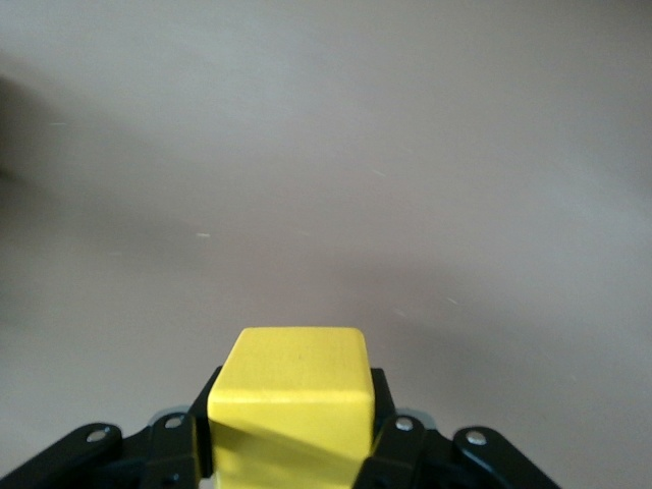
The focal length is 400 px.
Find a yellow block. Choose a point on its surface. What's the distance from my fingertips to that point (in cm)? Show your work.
Where the fingertips would meet: at (302, 389), depth: about 16.4 cm
Yellow block: at (290, 397), depth: about 12.0 cm
Forward = object depth - fingertip depth = 12.0 - 16.4 = -4.4 cm
Right of the fingertips: about -0.1 cm
Down from the fingertips: about -1.3 cm
Total distance = sqrt(forward^2 + right^2 + down^2) = sqrt((-4.4)^2 + (-0.1)^2 + (-1.3)^2) = 4.6 cm
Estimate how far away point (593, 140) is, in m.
0.366
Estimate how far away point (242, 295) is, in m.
0.427
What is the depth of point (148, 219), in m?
0.421
